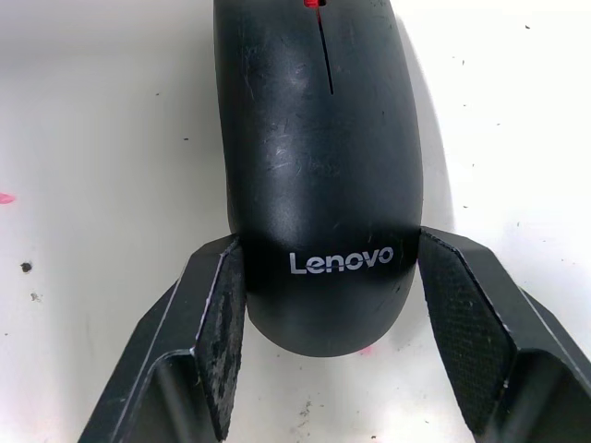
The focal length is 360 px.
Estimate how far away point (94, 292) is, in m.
0.12
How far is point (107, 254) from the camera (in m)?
0.12
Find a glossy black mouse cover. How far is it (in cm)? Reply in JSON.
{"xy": [319, 115], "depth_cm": 8.8}
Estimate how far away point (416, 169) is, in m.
0.10
